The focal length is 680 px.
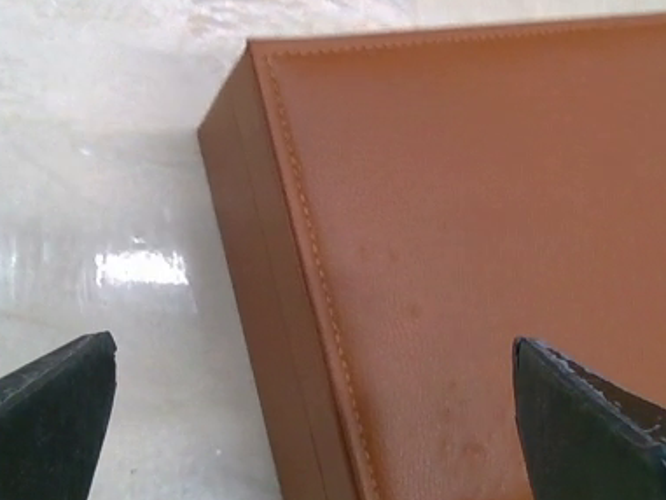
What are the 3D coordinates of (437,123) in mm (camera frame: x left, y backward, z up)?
(-36, -230, 43)

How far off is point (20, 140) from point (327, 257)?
13.7cm

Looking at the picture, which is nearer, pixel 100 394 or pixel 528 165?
pixel 100 394

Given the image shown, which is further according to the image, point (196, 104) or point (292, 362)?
point (196, 104)

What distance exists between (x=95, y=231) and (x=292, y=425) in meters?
0.107

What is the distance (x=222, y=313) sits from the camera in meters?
0.280

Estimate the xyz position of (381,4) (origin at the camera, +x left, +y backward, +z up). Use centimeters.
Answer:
(-2.4, -33.3, 12.1)

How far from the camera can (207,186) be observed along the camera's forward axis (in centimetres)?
28.6

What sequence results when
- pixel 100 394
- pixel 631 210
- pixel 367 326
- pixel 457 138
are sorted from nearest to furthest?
pixel 100 394 < pixel 367 326 < pixel 457 138 < pixel 631 210

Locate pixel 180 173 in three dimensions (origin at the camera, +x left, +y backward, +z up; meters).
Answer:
(0.063, -0.283, 0.031)

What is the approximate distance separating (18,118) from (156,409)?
12.4 cm

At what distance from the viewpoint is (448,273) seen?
8.76 inches

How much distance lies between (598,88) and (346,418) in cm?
15.9

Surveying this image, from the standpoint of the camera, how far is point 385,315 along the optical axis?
21.3cm

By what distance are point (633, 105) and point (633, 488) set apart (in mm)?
213

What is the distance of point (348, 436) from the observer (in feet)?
0.670

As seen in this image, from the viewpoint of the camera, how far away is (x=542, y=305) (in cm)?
23.3

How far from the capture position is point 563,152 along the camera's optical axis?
0.247 meters

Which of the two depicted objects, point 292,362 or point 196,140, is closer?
point 292,362

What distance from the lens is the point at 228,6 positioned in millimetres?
303

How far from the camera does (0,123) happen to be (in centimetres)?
26.0

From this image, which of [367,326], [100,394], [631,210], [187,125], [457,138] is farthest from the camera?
[187,125]

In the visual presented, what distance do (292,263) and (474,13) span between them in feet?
0.685
